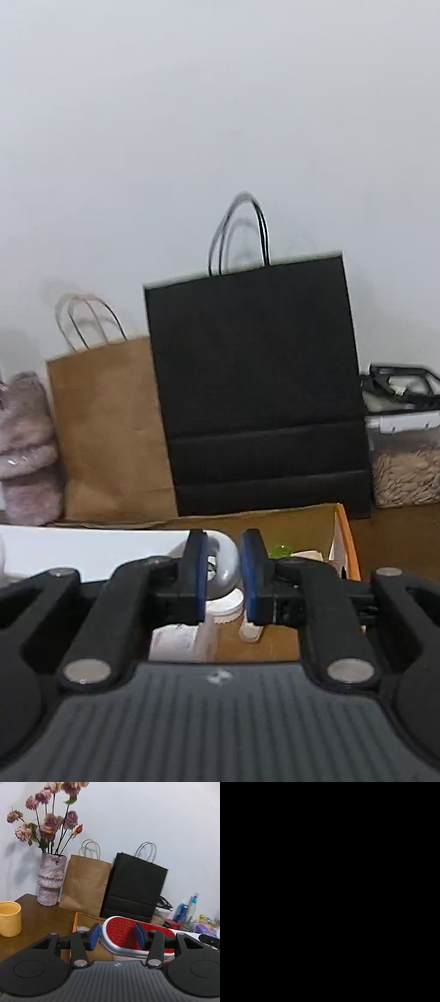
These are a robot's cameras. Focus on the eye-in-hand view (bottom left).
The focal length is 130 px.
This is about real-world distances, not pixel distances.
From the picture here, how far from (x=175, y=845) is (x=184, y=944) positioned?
73.7 centimetres

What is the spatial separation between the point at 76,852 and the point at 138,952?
0.58 metres

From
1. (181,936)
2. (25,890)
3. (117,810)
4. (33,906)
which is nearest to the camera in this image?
(181,936)

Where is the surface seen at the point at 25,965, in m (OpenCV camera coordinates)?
(-0.047, 0.039, 0.048)

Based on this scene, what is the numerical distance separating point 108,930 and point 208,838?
98.2 centimetres

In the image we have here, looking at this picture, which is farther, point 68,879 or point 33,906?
point 68,879

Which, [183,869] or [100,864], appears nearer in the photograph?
[100,864]

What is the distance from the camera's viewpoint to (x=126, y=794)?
1.781ft

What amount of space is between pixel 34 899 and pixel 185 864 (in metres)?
0.89

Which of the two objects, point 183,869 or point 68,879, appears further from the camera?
point 183,869

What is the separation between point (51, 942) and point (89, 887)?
0.51m

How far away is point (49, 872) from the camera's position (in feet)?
1.63

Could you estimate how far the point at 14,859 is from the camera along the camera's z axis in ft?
1.86

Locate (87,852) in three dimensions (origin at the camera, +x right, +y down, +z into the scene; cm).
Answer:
(-11.8, -19.9, 60.9)

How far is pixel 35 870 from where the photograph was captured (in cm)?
60.3

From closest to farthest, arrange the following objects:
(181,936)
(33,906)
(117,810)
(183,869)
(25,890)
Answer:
(181,936), (33,906), (117,810), (25,890), (183,869)

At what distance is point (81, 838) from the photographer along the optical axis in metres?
0.59

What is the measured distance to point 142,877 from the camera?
0.56 meters

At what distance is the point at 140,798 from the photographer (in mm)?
554

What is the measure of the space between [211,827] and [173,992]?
1089 mm

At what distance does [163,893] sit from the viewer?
0.72 m

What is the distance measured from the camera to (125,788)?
53.1 cm

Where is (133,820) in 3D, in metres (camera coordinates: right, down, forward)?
(0.122, -0.382, 0.589)
